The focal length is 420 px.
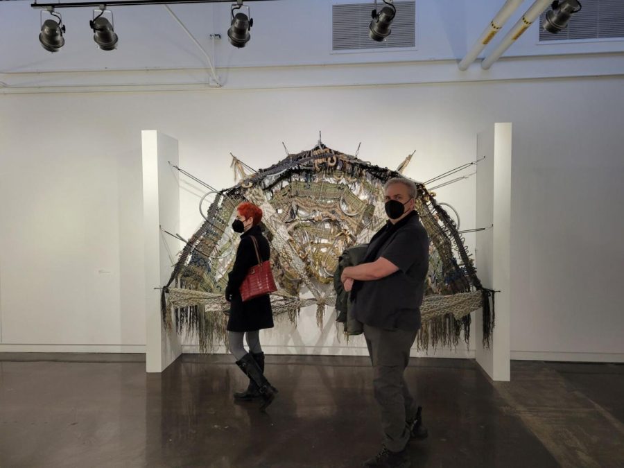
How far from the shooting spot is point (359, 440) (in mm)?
2297

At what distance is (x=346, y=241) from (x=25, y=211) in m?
2.92

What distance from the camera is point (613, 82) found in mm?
3455

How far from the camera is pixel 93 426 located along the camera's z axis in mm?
2490

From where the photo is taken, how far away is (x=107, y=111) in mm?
3750

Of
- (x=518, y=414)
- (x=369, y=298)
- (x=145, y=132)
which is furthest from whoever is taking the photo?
(x=145, y=132)

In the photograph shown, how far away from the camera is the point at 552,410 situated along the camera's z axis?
105 inches

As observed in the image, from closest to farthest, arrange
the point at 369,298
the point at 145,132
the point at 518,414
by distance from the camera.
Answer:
the point at 369,298
the point at 518,414
the point at 145,132

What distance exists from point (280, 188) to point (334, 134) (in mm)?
663

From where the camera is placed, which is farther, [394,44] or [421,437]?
[394,44]

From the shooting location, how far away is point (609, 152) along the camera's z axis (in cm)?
346

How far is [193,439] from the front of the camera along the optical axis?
7.61 ft

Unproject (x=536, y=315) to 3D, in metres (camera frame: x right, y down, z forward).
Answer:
(1.90, 0.69, 3.54)

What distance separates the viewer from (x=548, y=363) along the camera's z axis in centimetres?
349

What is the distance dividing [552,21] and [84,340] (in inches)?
175

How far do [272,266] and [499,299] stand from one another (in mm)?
1774

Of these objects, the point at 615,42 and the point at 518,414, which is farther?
the point at 615,42

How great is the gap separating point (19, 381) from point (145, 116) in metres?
2.36

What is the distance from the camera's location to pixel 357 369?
3361 mm

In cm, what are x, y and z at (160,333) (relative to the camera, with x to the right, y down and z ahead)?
(-119, 78, 329)

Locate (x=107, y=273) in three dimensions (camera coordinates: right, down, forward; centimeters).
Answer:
(-185, 36, 378)

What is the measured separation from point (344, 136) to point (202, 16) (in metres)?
1.63

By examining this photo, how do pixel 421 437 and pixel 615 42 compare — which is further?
pixel 615 42
